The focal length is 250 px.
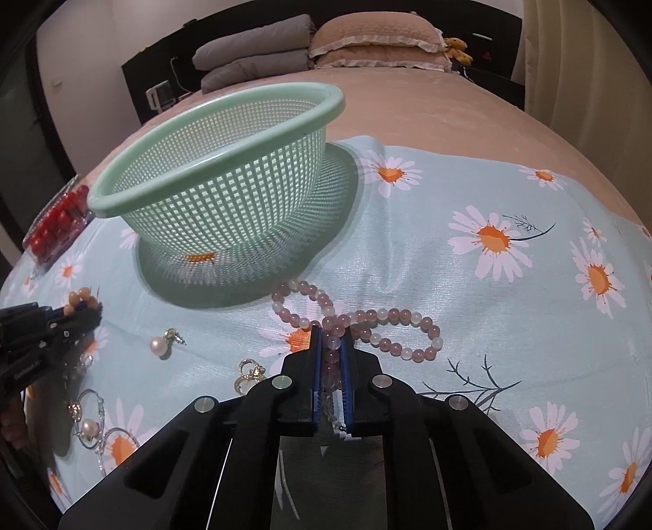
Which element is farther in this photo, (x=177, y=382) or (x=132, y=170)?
(x=132, y=170)

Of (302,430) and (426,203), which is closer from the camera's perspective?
(302,430)

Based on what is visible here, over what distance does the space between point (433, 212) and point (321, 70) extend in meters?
1.10

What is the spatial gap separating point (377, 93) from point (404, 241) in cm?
43.5

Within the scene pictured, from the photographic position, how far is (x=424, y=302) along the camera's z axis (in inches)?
4.80

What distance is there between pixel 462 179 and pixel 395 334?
0.480ft

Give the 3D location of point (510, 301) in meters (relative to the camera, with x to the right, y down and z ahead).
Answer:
(0.103, 0.017, 0.111)

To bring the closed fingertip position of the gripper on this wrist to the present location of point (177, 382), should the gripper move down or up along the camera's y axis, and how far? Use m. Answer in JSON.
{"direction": "down", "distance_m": 0.023}

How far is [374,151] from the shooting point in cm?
21.0

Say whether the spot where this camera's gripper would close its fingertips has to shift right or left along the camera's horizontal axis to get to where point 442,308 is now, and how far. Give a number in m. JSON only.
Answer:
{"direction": "right", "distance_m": 0.059}

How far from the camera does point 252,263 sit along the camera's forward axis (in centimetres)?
15.4

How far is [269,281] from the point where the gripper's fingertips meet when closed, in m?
0.05

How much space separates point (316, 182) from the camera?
0.562 ft

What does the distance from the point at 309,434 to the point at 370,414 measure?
1.9 cm

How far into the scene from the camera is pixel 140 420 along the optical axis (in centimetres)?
9.1

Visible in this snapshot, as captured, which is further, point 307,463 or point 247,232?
point 247,232

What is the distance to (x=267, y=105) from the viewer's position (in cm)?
21.2

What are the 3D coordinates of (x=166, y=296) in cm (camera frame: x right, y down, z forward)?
(-10.8, 1.7, 14.7)

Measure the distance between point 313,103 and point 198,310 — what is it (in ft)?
0.60

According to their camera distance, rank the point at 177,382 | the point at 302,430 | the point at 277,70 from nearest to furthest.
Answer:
1. the point at 302,430
2. the point at 177,382
3. the point at 277,70

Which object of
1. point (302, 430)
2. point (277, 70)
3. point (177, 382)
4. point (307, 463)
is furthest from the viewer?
point (277, 70)

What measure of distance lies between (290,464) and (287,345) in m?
0.06

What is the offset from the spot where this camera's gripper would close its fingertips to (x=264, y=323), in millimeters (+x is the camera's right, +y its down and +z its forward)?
(-33, -9, 1)

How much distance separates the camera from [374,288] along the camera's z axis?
0.433 feet

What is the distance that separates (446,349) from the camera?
0.346 ft

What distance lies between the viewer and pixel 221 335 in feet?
0.42

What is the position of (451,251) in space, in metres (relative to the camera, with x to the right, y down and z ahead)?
(0.075, -0.012, 0.136)
